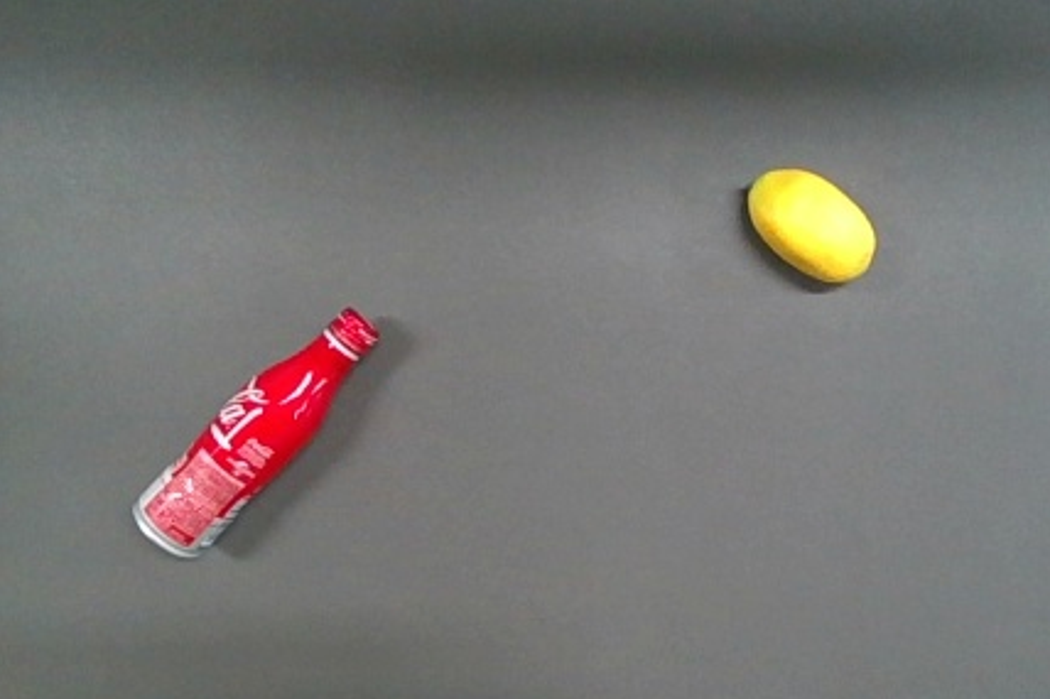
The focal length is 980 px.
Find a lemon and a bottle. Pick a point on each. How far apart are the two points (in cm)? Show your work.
Lemon: at (810, 226), depth ≈ 53.8 cm
Bottle: at (253, 437), depth ≈ 54.8 cm
Gap in the image plane ≈ 33.2 cm
Depth gap = 54.8 - 53.8 = 1.0 cm
Straight-line distance = √(gap in the image plane² + depth gap²) = √(33.2² + 1.0²) = 33.2 cm
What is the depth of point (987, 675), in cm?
61.5
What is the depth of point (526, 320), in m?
0.586
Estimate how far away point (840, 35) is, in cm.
56.9
